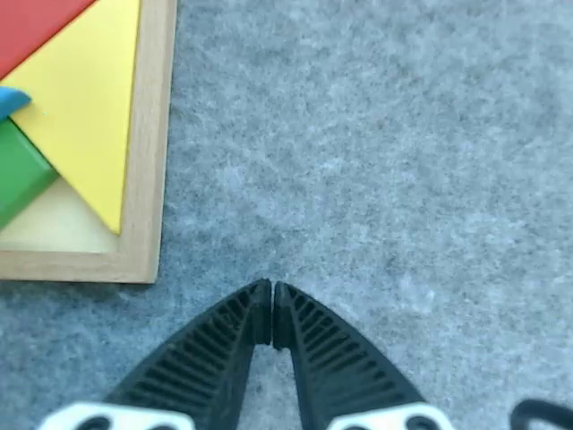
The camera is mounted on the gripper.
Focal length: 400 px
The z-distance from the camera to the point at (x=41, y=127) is 13.5 cm.
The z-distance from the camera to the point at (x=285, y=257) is 13.8 cm.
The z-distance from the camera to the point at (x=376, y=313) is 13.5 cm.
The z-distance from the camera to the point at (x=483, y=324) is 13.5 cm.
